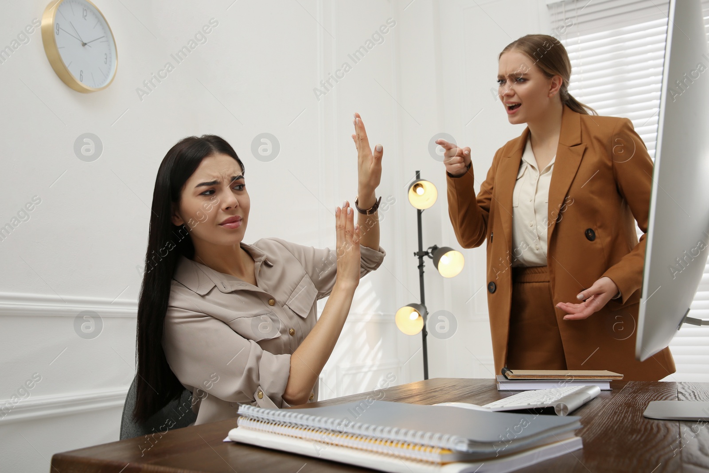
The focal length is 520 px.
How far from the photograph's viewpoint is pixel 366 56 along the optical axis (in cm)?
382

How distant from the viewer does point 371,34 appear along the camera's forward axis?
3.99 m

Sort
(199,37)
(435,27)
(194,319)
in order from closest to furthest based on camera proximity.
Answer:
(194,319)
(199,37)
(435,27)

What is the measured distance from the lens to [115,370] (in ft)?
6.06

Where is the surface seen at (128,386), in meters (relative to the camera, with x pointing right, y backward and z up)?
(-0.81, -1.87, -0.54)

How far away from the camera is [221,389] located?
1070 millimetres

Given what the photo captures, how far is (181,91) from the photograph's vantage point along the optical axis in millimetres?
2252

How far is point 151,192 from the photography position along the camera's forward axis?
6.82 ft

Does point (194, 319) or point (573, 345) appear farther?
point (573, 345)

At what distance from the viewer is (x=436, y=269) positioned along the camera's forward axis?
3.93m

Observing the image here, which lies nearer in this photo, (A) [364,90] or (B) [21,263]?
(B) [21,263]

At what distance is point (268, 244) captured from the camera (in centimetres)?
153

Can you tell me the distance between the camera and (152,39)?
213 centimetres

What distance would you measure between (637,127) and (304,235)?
225 cm

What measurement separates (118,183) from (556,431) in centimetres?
185

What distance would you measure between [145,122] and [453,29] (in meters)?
2.76

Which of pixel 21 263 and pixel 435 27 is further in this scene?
pixel 435 27

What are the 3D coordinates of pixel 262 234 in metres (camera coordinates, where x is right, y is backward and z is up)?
(-0.46, -2.60, 0.01)

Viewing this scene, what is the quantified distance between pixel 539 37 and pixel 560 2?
2.19 meters

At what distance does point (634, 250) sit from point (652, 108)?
2315 mm

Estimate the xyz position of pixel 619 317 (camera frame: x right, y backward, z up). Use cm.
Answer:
(78, -153, -24)

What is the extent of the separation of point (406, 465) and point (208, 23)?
8.07 feet

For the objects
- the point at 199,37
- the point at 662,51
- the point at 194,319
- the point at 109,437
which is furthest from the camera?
the point at 662,51
